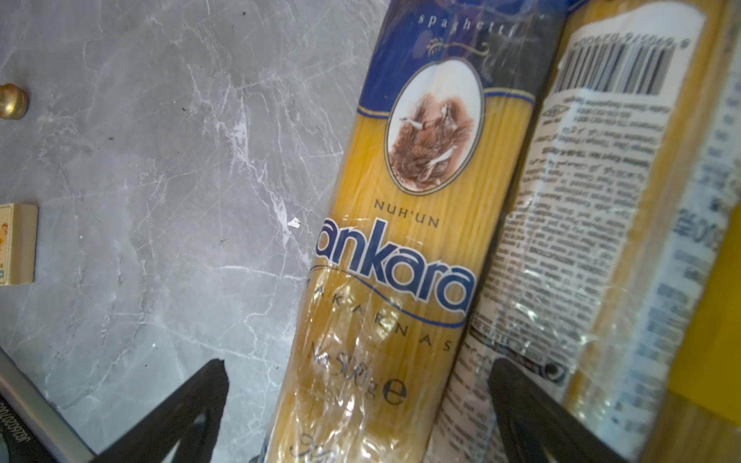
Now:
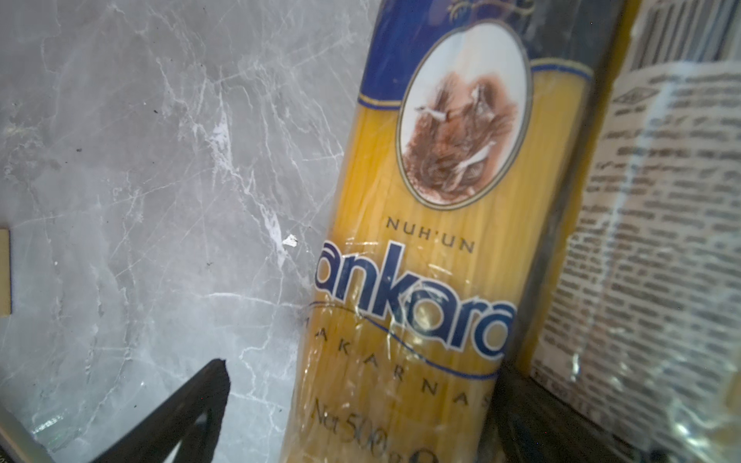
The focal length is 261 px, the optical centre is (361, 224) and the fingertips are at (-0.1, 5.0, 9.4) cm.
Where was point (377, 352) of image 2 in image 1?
[363, 303]
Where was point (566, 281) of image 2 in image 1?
[501, 248]
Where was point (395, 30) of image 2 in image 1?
[388, 59]
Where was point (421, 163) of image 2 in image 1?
[402, 160]
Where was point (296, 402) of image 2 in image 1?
[296, 348]
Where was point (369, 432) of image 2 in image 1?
[353, 366]
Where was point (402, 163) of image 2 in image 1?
[388, 159]
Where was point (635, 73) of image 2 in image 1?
[557, 94]
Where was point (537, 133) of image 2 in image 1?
[490, 140]
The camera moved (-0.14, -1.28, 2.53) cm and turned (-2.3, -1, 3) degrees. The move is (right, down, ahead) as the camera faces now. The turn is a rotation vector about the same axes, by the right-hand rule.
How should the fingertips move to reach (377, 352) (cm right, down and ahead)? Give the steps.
Same point in image 1: (363, 303)
Lens distortion: small
Without the rotation = (363, 303) rotated by (2.3, 1, -3) degrees = (371, 291)
Shift in y = 291 - 352 = -61 px
Pixels from centre = 291 - 224 = 67 px
Depth = (focal length · move down - pixels from centre · move ahead) / shift = (261 · (-1.28) - 67 · 2.53) / (-61) = (-334.08 - 169.51) / (-61) = -503.59 / (-61) = 8.3 cm
Right of the camera ≈ 0.5 cm
Down from the camera ≈ 3.8 cm
Offset = (right, down, depth) - fingertips = (0.5, 3.8, 8.3) - (-0.1, 5.0, 9.4) = (0.6, -1.2, -1.1) cm
Between the fingers? maybe
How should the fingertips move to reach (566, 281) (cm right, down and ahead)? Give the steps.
Same point in image 1: (501, 248)
Lens distortion: small
Without the rotation = (501, 248) rotated by (2.3, 1, -3) degrees = (507, 230)
Shift in x = 507 - 566 = -59 px
Pixels from centre = 507 - 361 = 146 px
Depth = (focal length · move right - pixels from centre · move ahead) / shift = (261 · (-0.14) - 146 · 2.53) / (-59) = (-36.54 - 369.38) / (-59) = -405.92 / (-59) = 6.9 cm
Right of the camera = (x - centre x) · depth / focal length = (566 - 361) · 6.9 / 261 = 5.4 cm
Down from the camera = (y - centre y) · depth / focal length = (281 - 224) · 6.9 / 261 = 1.5 cm
Offset = (right, down, depth) - fingertips = (5.4, 1.5, 6.9) - (-0.1, 5.0, 9.4) = (5.5, -3.5, -2.5) cm
Between the fingers? no
